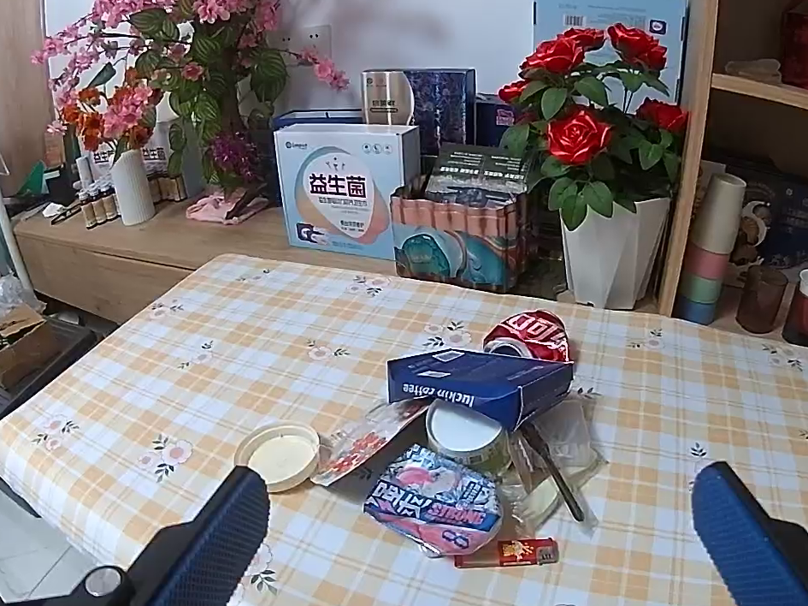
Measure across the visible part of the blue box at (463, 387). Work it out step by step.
Physical size ≈ 16.4 cm
Opposite edges: (388, 378), (560, 399)
Apparent size = sqrt((560 - 388)^2 + (399 - 378)^2) = 173 px
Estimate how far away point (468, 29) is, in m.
0.951
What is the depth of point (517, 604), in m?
0.374
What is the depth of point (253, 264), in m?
0.866
